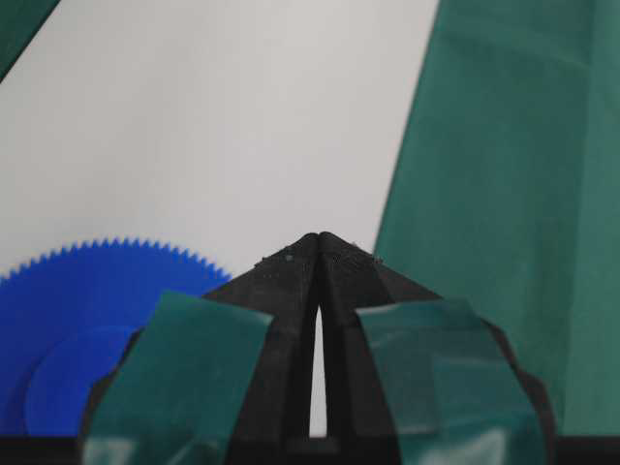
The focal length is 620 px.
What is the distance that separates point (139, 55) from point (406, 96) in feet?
0.502

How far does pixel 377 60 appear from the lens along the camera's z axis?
368mm

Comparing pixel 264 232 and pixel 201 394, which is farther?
pixel 264 232

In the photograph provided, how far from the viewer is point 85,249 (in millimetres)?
276

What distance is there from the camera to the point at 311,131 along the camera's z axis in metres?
0.335

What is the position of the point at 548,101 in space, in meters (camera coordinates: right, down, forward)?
(0.155, -0.079, 0.382)

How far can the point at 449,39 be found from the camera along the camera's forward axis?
1.285 ft

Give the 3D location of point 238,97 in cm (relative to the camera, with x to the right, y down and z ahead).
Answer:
(-3.3, -7.2, 33.7)

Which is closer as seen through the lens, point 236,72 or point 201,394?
point 201,394

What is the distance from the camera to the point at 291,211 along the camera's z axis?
30.9cm

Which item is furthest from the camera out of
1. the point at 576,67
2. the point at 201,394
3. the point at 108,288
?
the point at 576,67

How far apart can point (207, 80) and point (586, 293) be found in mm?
236

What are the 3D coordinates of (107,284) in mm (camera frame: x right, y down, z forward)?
(-83, 24, 268)

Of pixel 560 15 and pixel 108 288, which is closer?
pixel 108 288

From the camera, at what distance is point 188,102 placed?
32.9 centimetres

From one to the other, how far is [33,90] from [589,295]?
313 mm

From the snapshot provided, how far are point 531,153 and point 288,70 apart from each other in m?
0.152

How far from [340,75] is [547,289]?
16.6 cm

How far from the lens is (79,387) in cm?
23.9

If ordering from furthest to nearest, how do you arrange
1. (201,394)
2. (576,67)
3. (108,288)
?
1. (576,67)
2. (108,288)
3. (201,394)

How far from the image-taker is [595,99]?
0.382m

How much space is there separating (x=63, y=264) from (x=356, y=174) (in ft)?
0.501

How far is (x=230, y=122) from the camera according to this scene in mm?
328
